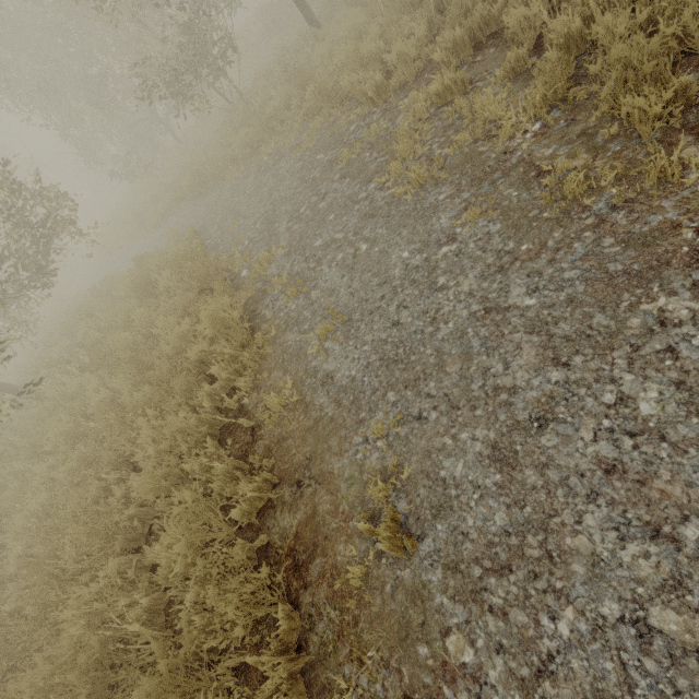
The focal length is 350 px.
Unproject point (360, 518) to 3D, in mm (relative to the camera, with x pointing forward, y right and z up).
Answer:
(2441, 80, -1179)

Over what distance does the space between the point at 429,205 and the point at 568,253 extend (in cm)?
178

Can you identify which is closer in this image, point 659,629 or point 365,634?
point 659,629

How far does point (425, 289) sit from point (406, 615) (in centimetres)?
251

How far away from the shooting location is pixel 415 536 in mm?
2250

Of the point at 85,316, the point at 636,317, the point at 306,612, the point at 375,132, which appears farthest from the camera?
the point at 85,316

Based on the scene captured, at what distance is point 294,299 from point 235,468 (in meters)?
2.19

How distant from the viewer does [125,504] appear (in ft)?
14.4

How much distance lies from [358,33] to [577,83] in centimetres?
764

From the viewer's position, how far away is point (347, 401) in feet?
10.5

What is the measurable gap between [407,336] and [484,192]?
173 centimetres

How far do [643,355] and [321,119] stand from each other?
27.5 ft

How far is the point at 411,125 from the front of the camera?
5270 mm

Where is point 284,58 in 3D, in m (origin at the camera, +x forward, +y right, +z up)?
(12.71, -2.36, 10.59)

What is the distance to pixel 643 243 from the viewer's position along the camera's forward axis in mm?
2334

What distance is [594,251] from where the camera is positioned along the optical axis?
8.23 feet

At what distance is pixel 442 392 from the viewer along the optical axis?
105 inches

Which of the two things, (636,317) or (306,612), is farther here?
(306,612)

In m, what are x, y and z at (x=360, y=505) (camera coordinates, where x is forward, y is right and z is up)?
(2.59, 0.09, -1.15)

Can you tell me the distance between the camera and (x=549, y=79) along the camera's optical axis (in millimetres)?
3436

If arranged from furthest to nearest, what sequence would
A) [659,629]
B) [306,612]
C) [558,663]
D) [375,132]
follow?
[375,132] > [306,612] > [558,663] > [659,629]

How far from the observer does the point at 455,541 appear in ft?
6.89

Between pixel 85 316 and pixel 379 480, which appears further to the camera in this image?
pixel 85 316
